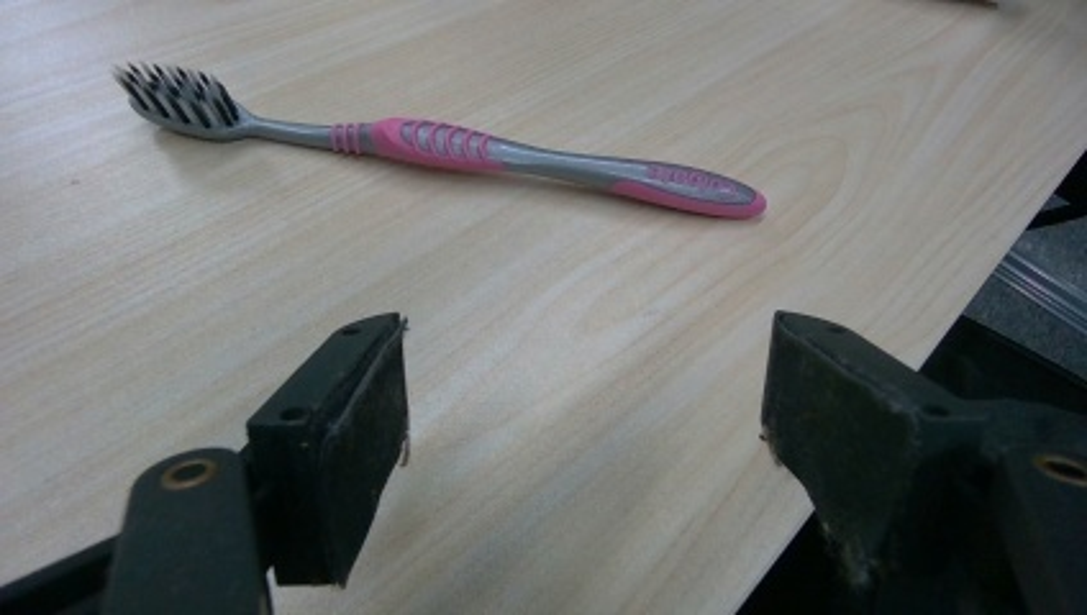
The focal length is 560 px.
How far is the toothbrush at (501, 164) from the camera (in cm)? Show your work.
Physical size ≈ 18.5 cm
Edges: (125, 91), (759, 214)
Apparent size = √((759 − 125)² + (214 − 91)²) = 646 px
Depth = focal length × physical size ÷ apparent size = 560 × 18.5 ÷ 646 = 16.0 cm
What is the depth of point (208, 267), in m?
0.14
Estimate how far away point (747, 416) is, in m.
0.14
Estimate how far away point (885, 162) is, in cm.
19.6
